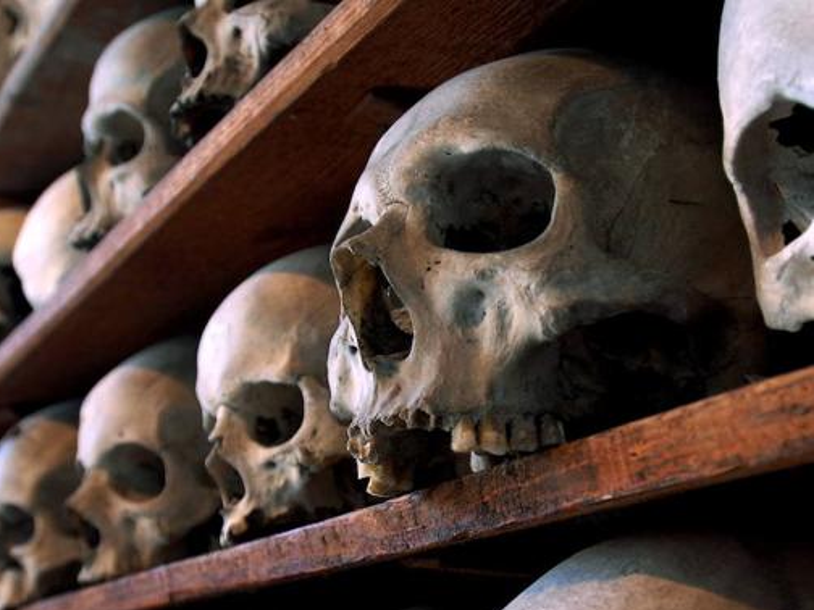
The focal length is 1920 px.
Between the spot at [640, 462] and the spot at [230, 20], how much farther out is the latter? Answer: Approximately 28.9 cm.
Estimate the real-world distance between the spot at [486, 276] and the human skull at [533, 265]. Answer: Approximately 1.7 cm.
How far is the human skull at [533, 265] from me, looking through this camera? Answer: Approximately 60.3 cm.
